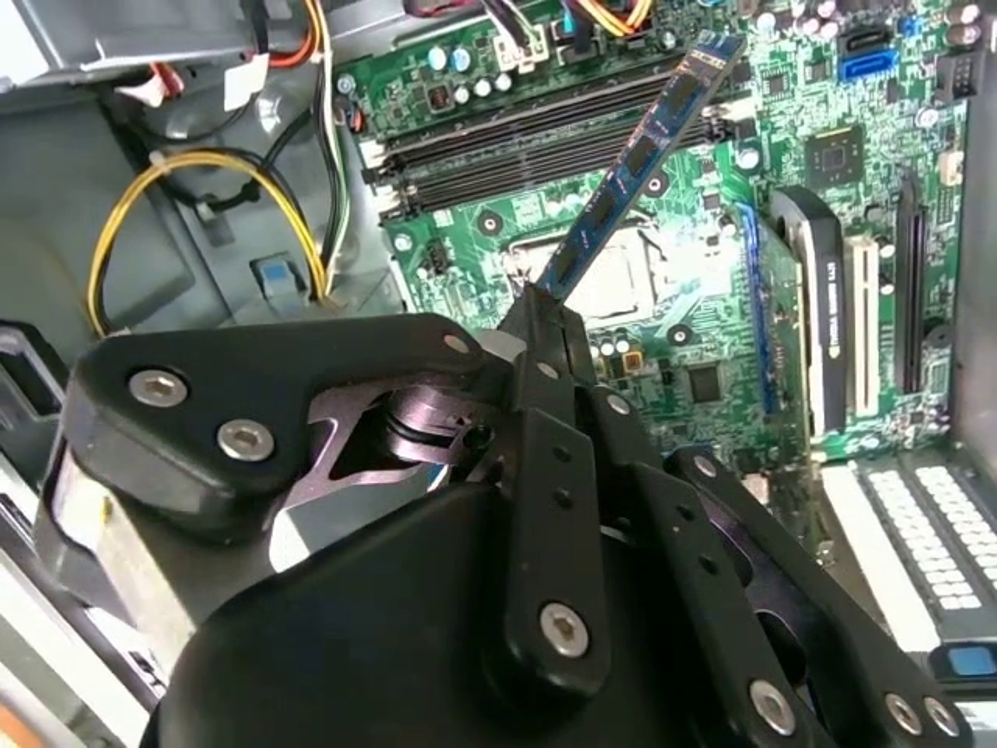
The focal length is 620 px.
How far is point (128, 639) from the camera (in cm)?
22.9
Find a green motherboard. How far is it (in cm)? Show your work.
Pixel: (486, 141)
Endpoints: (388, 236), (958, 236)
Span in the image = 958 − 388 = 570 px
True span ≈ 24.9 cm
Distance from the camera = focal length × true span / span in the image = 620 × 24.9 / 570 = 27.1 cm
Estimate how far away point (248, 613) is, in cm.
5.8
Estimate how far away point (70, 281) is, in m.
0.244
